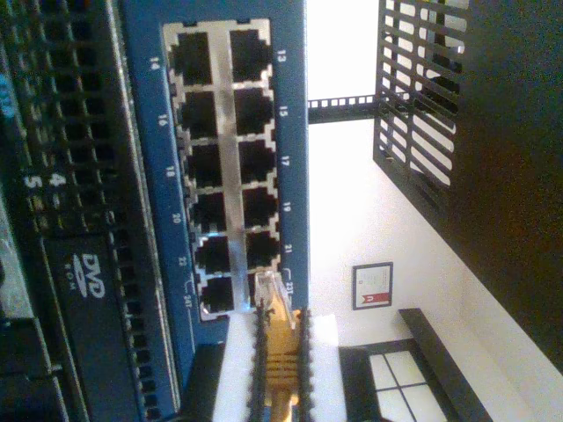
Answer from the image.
(1) What's the camera depth reading for the surface at (427, 351)? Report lengths in cm. Just the number.
Solution: 424.5
(2) Judging from the image, how far is the surface at (245, 200) from the surface at (433, 373)? Report lengths in cm. Just the number.
Solution: 426.0
(3) What depth does the camera see the surface at (77, 259) at? Report lengths in cm. Just the number.
Solution: 13.7
(4) distance the surface at (77, 259) and the surface at (186, 360)
Report lengths in cm. Just the number.
Solution: 5.2
(5) Figure out whether the surface at (186, 360) or the surface at (433, 373) is nearer the camera.
Solution: surface at (186, 360)
(6) Need to know if the surface at (245, 200) is further from the camera than the surface at (178, 87). Yes or no?
Solution: yes
